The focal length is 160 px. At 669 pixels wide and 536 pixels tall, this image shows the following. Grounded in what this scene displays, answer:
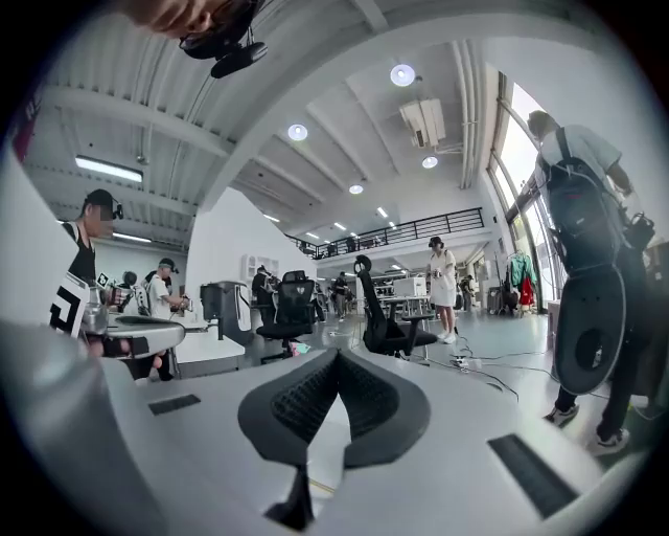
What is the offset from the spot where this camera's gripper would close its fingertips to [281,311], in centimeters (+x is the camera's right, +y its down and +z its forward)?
(-76.4, 51.1, 197.8)

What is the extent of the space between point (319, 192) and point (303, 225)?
218.8 cm

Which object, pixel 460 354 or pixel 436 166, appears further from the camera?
pixel 436 166

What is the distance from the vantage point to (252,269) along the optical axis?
12.476ft

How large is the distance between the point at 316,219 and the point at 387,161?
462.7 cm

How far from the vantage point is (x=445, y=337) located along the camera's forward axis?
88.95 inches

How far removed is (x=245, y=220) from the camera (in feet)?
12.393

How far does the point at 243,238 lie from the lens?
12.089 ft

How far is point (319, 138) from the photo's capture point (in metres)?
4.776

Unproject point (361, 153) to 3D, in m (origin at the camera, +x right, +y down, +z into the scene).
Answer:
(0.924, -4.617, 5.403)

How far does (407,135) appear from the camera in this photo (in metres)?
4.289

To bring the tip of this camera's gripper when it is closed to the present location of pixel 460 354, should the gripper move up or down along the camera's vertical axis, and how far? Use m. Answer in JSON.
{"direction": "down", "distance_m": 1.078}

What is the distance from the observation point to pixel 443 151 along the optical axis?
398.9 centimetres

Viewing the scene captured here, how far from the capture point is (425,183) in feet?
18.722

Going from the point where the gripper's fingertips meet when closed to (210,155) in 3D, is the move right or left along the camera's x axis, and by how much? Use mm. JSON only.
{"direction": "left", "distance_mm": 1710}

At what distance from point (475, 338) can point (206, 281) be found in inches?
196.50

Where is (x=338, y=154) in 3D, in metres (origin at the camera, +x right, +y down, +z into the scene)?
(0.018, -4.623, 5.509)

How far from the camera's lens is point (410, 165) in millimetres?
5655

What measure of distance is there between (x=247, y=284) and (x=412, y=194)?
22.823 ft

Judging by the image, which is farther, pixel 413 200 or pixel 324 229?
pixel 324 229

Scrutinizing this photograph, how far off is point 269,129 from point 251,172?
589.3 centimetres

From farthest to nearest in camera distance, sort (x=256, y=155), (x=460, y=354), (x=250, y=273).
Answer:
(x=256, y=155), (x=250, y=273), (x=460, y=354)

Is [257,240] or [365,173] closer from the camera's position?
[257,240]

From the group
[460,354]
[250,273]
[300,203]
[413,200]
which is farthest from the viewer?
[300,203]

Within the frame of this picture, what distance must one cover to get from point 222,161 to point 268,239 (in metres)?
2.997

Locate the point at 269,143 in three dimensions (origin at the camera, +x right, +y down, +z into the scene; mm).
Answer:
(-2501, -4618, 4628)

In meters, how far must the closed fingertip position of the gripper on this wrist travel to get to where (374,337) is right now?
1.272
